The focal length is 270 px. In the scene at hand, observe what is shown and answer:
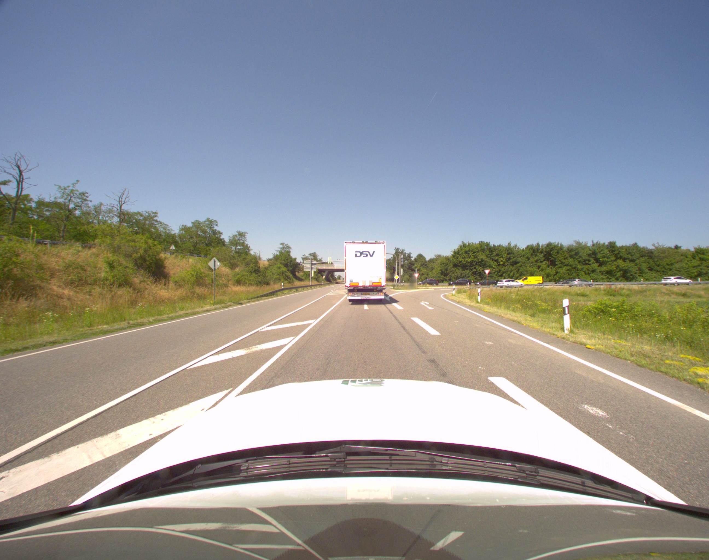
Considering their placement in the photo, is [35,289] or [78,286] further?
[78,286]

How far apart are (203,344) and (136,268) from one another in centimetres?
1821

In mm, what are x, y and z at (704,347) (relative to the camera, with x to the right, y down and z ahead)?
(7748, 1521, 5955)

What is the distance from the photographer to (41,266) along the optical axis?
12530mm

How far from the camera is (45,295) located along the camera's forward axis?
11420mm

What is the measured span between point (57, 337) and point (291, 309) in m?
8.02

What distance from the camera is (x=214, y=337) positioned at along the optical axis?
711 centimetres

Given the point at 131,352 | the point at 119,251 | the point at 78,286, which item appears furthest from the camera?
the point at 119,251

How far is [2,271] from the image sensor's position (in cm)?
1050

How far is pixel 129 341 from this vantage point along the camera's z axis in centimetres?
683

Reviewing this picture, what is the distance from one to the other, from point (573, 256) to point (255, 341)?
77.8 m

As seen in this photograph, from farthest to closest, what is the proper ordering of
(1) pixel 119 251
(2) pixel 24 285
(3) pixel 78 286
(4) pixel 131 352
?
1. (1) pixel 119 251
2. (3) pixel 78 286
3. (2) pixel 24 285
4. (4) pixel 131 352

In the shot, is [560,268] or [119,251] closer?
[119,251]

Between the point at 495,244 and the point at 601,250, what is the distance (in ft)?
74.1

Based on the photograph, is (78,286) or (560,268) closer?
(78,286)

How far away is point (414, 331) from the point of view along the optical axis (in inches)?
303

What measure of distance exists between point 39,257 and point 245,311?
12.3 metres

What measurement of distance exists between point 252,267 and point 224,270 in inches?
180

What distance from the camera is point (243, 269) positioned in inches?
1486

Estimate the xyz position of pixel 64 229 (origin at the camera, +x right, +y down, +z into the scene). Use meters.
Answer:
(-29.79, -4.87, 26.79)

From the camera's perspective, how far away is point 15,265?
11.8m

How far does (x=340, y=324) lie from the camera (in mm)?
8910

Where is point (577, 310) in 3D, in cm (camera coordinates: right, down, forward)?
(1025, 148, 1248)
